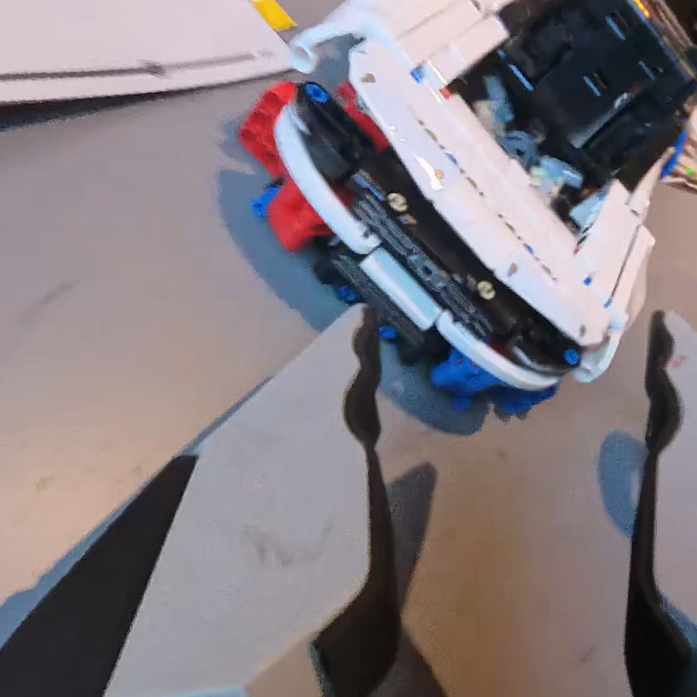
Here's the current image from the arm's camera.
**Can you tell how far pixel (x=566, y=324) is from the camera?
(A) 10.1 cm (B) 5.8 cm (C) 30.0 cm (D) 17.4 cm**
(D) 17.4 cm

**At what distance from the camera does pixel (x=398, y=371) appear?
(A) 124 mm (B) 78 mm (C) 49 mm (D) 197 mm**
(D) 197 mm

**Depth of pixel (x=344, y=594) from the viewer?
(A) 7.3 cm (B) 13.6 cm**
(A) 7.3 cm

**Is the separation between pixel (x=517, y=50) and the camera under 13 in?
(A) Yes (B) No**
(A) Yes

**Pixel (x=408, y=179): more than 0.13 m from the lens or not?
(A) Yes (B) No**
(A) Yes

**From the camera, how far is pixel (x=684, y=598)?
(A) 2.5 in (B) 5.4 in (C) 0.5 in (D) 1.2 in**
(A) 2.5 in

